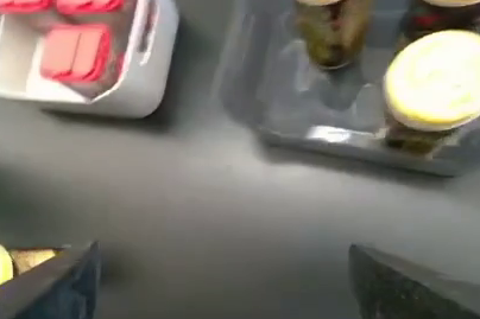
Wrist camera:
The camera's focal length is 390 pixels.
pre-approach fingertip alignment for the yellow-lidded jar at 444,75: 12.0cm right, then 4.3cm up
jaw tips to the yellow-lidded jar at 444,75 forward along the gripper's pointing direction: 10.9cm
